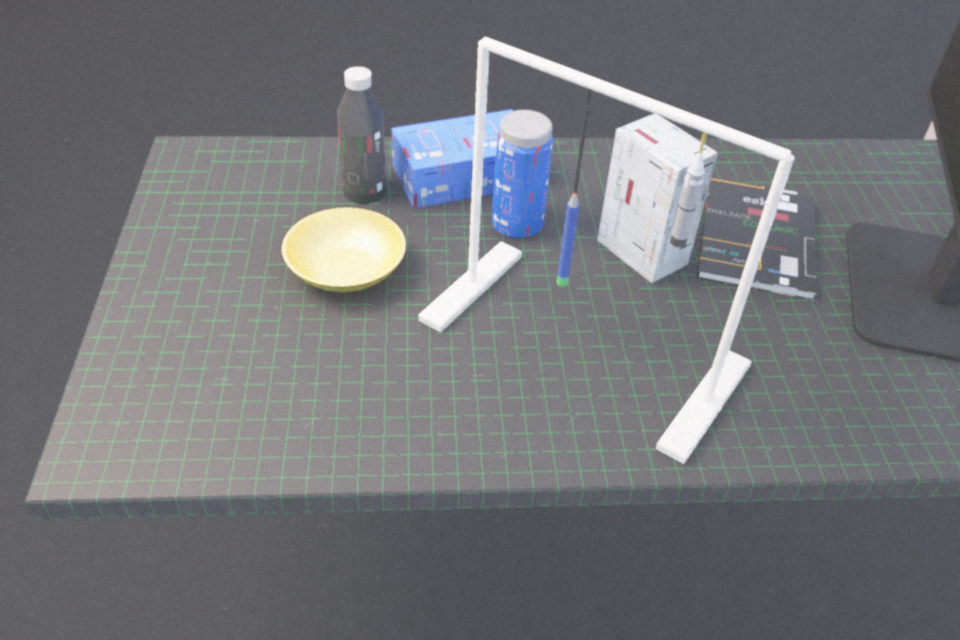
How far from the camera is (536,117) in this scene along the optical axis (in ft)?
3.38

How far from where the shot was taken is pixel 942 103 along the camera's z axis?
1118 millimetres

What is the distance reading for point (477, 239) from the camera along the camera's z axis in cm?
97.9

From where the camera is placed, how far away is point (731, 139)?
2.377 feet

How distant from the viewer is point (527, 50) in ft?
9.64

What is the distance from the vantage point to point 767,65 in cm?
293.5

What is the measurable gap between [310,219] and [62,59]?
7.012ft

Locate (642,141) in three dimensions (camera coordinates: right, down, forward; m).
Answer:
(0.177, -0.194, 0.980)

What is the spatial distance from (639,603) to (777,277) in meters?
0.73

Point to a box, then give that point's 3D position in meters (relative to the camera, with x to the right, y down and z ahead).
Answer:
[650, 195], at (0.189, -0.138, 0.995)

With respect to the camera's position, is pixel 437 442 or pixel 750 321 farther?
pixel 750 321

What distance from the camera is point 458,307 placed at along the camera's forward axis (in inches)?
39.14

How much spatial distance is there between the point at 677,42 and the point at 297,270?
2359mm

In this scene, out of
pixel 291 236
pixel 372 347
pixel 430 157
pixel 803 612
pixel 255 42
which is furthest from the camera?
pixel 255 42

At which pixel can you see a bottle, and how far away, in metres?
[361,140], 1.074 metres

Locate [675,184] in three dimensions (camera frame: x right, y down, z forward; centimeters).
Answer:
(20.8, -14.4, 95.6)

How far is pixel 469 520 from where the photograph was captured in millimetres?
1646

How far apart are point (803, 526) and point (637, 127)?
99.1cm

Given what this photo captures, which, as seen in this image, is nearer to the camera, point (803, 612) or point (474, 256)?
point (474, 256)
